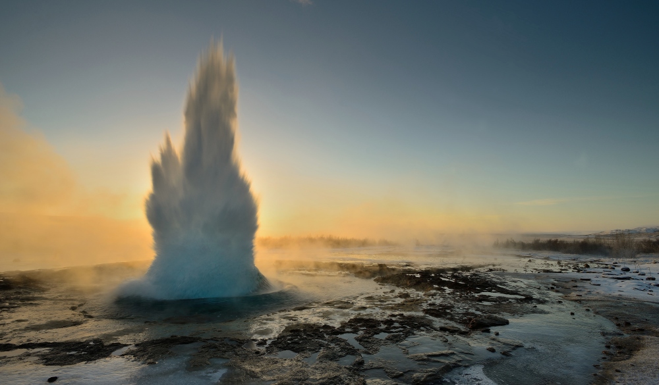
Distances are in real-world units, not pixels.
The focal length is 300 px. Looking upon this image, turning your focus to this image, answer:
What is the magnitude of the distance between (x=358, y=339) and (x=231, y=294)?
10601 millimetres

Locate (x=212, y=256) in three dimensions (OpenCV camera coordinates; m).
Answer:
(-7.20, 3.93, 18.59)

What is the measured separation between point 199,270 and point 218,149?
25.4 feet

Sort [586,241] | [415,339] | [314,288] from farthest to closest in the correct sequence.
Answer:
1. [586,241]
2. [314,288]
3. [415,339]

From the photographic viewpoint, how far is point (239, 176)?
2014 centimetres

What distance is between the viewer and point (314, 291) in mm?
19266

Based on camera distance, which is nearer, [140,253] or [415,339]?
[415,339]

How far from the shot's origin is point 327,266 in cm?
3406

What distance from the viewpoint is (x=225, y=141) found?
20.2 meters

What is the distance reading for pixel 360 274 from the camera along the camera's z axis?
1107 inches

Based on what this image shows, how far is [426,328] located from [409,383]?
16.2 ft

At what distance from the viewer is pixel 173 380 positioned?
7160 millimetres

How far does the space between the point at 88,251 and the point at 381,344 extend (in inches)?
1991

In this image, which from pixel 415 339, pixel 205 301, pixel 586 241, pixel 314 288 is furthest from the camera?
pixel 586 241

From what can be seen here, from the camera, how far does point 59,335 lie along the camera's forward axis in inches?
403

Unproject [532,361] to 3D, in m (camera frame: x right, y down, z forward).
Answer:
(5.92, 4.95, 8.82)

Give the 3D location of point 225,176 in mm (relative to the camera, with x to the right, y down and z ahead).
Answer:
(-6764, -1067, 19562)

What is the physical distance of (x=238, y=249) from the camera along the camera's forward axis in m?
19.5

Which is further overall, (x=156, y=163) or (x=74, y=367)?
(x=156, y=163)

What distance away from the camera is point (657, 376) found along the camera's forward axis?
7582mm

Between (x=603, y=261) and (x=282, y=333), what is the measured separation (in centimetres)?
5354

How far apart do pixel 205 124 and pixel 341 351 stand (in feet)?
54.4
